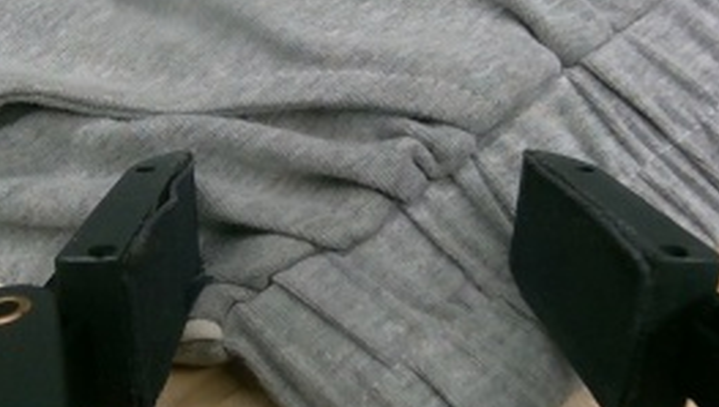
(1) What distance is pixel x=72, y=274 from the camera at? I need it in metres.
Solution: roughly 0.062m
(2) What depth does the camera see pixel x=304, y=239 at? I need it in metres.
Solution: roughly 0.095m
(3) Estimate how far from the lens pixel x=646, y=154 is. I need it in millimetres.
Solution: roughly 111mm
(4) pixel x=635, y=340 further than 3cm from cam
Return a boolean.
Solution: true
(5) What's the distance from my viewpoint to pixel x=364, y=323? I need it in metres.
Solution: roughly 0.090m
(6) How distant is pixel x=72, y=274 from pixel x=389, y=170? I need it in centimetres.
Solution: roughly 5.2cm
